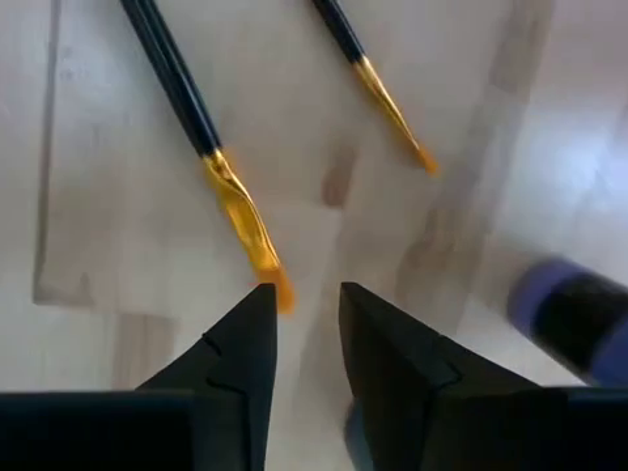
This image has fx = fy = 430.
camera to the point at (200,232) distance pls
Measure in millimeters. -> It's about 125 millimeters away.
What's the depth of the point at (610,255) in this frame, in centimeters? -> Around 17.4 centimeters.
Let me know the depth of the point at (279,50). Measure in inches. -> About 4.5 inches.
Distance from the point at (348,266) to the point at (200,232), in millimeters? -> Roughly 50 millimeters in a straight line.
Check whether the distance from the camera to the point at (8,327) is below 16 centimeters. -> yes
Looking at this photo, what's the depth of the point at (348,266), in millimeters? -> I'd estimate 143 millimeters.
